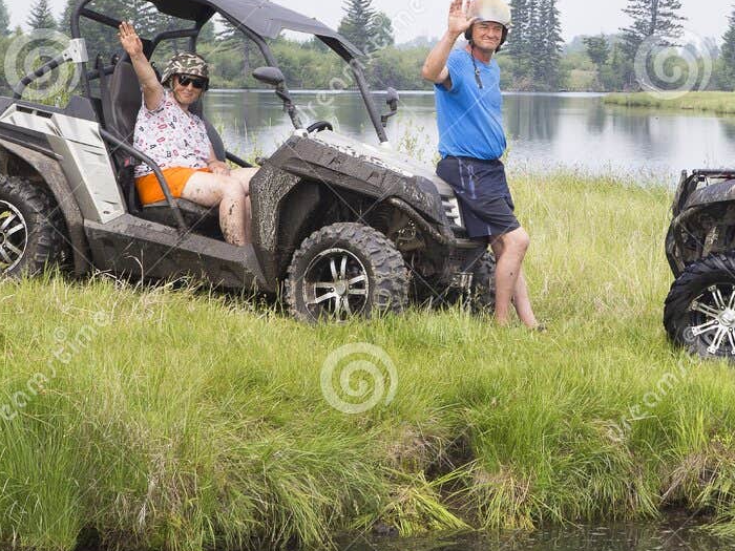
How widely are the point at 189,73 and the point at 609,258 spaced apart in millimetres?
4371

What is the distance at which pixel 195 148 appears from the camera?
10.7m

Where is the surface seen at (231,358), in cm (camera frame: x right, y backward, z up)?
(-71, -828, -44)

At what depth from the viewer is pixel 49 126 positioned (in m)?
10.8

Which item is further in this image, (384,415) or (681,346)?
(681,346)

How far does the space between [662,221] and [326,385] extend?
9.72 metres

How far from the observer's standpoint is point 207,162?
10.8 metres

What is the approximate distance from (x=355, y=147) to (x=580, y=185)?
12582 mm

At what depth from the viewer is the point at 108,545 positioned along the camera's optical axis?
7261 millimetres

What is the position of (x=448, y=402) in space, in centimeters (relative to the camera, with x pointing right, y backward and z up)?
(43, -817, -67)

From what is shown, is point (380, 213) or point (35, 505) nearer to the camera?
point (35, 505)

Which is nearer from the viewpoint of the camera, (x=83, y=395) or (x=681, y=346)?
(x=83, y=395)

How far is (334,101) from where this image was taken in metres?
12.3

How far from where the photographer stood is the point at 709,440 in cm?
796

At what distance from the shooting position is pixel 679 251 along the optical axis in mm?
10136

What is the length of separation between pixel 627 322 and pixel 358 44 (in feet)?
8.86

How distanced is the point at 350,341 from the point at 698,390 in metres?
2.05

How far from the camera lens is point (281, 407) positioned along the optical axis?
781 cm

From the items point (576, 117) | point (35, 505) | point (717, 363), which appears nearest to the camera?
point (35, 505)

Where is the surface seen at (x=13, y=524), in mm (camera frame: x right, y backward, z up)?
(-1551, -7031, -1094)

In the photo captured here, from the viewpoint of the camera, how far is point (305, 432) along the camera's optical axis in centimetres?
767

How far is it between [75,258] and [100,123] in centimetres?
95

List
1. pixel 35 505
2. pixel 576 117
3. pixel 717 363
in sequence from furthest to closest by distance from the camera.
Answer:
1. pixel 576 117
2. pixel 717 363
3. pixel 35 505
